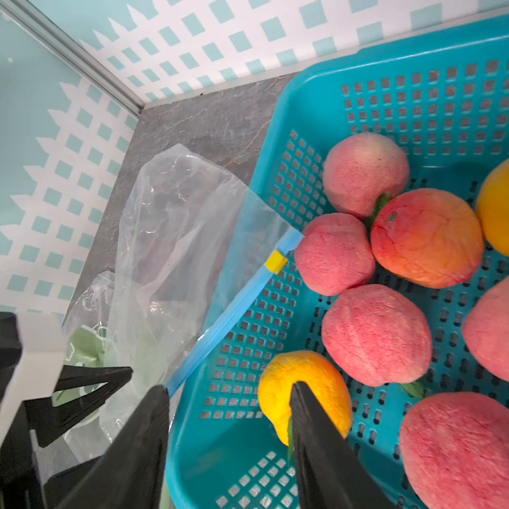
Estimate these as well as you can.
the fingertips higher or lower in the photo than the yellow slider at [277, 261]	lower
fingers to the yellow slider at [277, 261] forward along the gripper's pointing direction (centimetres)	12.1
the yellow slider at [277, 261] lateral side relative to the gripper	right
